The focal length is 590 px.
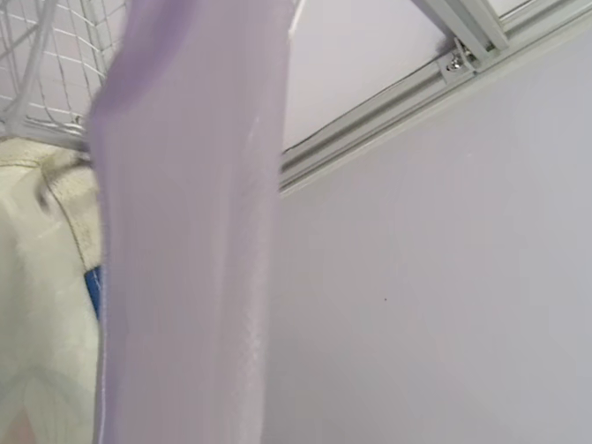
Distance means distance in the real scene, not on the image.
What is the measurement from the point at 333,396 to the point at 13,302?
456 mm

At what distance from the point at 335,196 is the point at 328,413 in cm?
23.7

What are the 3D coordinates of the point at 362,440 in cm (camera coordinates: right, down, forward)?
(7.1, 23.2, 67.7)

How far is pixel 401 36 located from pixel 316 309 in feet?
0.967

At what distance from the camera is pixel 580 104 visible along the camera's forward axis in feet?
2.003

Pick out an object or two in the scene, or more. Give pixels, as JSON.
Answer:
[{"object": "pouch", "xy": [189, 290]}]

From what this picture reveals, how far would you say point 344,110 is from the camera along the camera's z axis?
67.5 centimetres

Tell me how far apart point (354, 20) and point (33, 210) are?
12.97 inches

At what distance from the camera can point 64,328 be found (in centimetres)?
29.8

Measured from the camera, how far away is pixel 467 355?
639 millimetres

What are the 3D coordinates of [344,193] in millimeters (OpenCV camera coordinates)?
(50, -28, 700)

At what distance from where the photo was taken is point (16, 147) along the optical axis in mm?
257

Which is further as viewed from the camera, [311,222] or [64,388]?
[311,222]

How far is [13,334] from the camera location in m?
0.314

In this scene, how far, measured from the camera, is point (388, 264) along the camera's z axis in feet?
2.218

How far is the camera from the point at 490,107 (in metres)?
0.643
